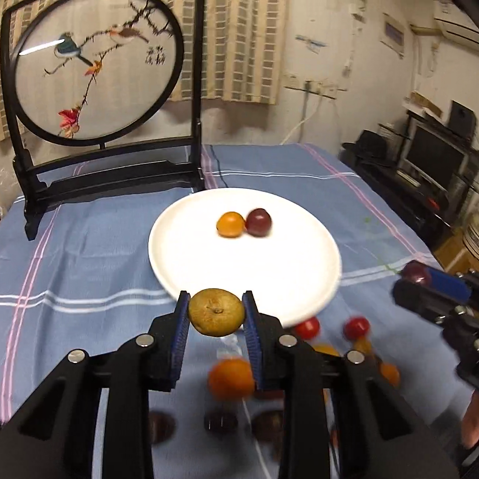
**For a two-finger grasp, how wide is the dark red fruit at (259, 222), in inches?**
The dark red fruit at (259, 222) has a width of 1.5 in.

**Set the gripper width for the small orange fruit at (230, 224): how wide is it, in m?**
The small orange fruit at (230, 224) is roughly 0.041 m across.

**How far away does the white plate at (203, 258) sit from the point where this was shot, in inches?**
The white plate at (203, 258) lies at roughly 11.8 in from the camera.

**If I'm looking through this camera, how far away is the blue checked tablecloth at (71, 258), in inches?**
The distance from the camera to the blue checked tablecloth at (71, 258) is 11.2 in.

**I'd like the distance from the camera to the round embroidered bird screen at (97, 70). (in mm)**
The distance from the camera to the round embroidered bird screen at (97, 70) is 243 mm.

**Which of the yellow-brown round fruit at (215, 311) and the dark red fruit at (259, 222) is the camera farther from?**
As for the yellow-brown round fruit at (215, 311) and the dark red fruit at (259, 222), the farther away is the dark red fruit.

